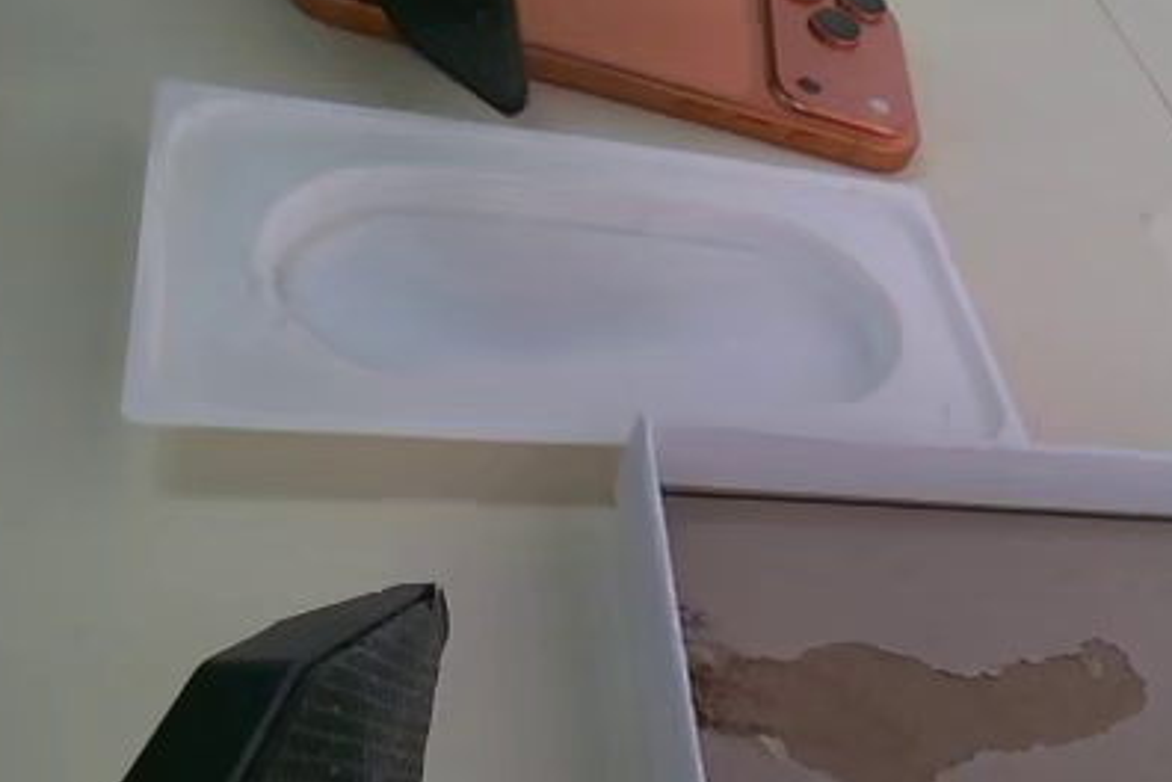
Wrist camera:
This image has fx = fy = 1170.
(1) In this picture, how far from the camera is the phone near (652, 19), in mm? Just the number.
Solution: 303
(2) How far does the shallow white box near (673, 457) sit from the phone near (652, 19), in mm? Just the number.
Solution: 141
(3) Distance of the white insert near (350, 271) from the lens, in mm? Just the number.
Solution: 240
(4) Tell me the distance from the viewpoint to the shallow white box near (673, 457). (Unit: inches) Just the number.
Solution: 9.0
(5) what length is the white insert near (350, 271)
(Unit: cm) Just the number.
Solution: 18.5
